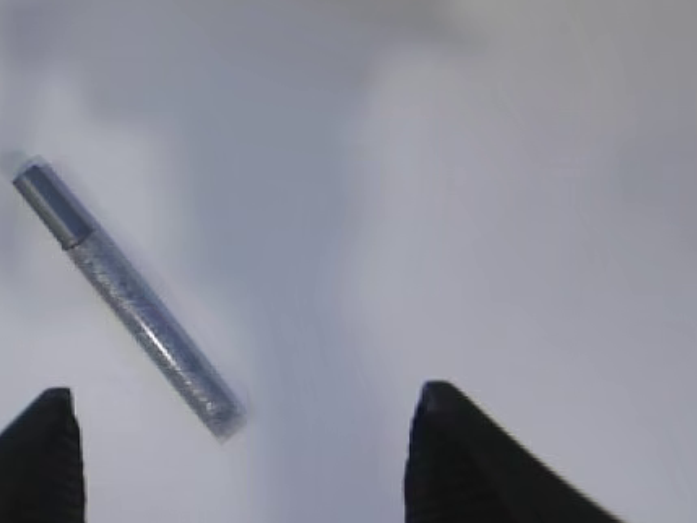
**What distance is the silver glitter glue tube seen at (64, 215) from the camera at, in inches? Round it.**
12

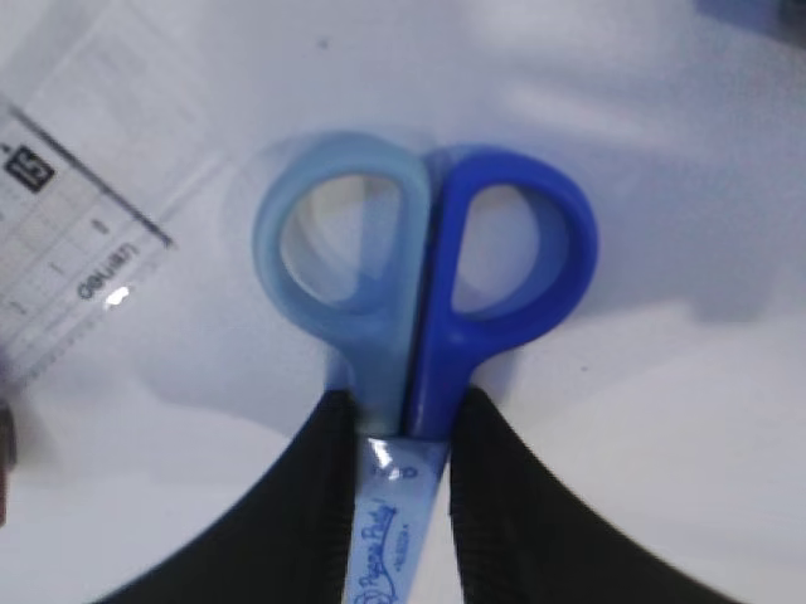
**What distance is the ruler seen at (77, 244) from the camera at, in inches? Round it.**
3

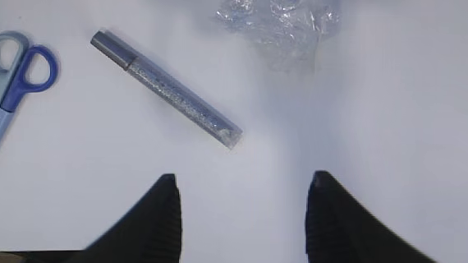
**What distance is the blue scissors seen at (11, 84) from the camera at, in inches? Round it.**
12

